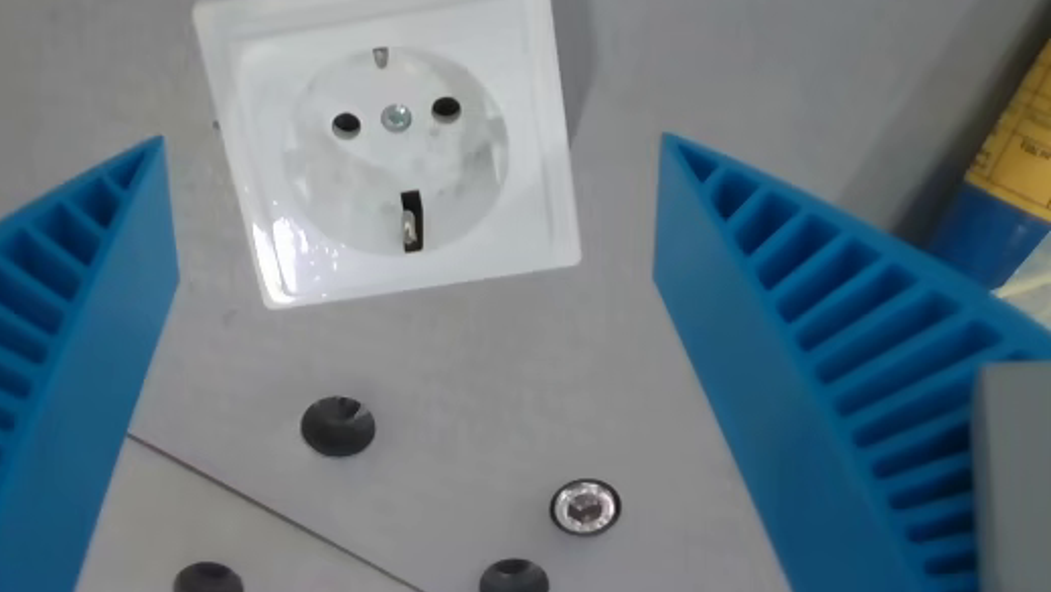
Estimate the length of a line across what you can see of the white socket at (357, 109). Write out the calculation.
True size: about 6.1 cm
Opposite edges: (221, 132), (557, 76)
Size in pixels = sqrt((557 - 221)^2 + (132 - 76)^2) = 341 px
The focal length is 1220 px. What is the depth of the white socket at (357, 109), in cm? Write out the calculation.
Depth = focal length * true size / size in pixels = 1220 * 6.1 / 341 = 21.8 cm
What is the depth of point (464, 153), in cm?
22.8
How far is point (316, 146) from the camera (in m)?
0.229
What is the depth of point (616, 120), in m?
0.265
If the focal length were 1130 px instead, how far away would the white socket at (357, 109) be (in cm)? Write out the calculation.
Depth = focal length * true size / size in pixels = 1130 * 6.1 / 341 = 20.2 cm
